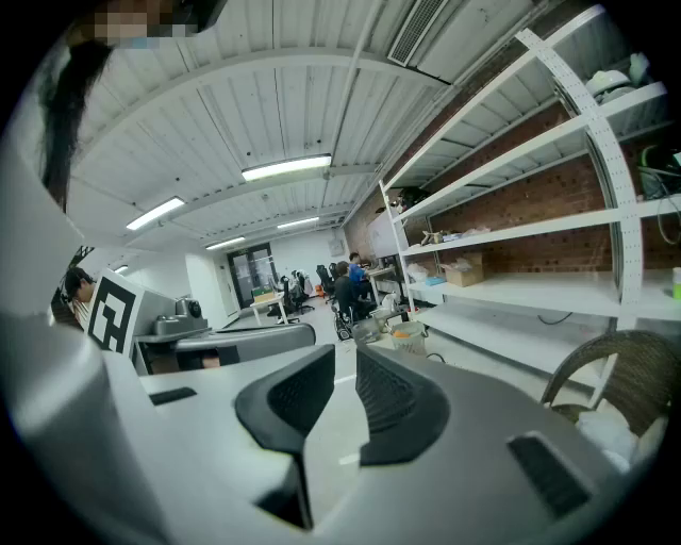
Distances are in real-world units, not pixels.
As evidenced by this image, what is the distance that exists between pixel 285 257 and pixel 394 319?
13.581ft

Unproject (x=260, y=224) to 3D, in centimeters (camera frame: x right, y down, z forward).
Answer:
(-251.5, -138.0, 432.1)

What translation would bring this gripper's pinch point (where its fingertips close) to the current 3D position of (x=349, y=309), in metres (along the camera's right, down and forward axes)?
(0.058, 0.535, 2.361)

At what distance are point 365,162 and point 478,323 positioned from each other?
3.220 meters

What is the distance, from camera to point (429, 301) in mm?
2483

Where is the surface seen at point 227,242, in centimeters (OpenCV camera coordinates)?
(-329.5, -80.5, 387.2)

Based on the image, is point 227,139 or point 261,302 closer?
point 227,139

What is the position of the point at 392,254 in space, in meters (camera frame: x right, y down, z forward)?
(0.736, -0.262, 2.543)

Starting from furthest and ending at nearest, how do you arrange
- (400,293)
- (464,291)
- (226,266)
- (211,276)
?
1. (226,266)
2. (211,276)
3. (400,293)
4. (464,291)

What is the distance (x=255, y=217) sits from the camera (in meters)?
4.007

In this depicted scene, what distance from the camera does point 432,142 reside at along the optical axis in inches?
39.43

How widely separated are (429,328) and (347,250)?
394.2 centimetres

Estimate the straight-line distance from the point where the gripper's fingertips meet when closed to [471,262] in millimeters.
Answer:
1668

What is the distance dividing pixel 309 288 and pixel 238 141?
3.610 meters

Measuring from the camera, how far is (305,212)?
4.645 m

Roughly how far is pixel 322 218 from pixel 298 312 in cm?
302.7

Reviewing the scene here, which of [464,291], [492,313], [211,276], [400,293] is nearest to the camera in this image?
[464,291]

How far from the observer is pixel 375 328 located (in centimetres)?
201.5

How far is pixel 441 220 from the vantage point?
1914 millimetres

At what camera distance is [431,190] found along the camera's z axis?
1.880m

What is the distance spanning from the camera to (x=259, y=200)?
3194 mm

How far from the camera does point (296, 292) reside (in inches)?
165.90

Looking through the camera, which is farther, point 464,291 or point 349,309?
point 349,309

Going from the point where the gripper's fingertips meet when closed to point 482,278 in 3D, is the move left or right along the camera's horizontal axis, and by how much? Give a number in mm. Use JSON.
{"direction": "right", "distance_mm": 1224}

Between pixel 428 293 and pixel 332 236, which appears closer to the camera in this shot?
pixel 428 293

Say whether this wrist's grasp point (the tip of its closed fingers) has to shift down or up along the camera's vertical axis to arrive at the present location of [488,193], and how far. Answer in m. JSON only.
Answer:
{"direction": "up", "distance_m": 0.820}

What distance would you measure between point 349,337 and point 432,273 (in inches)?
60.92
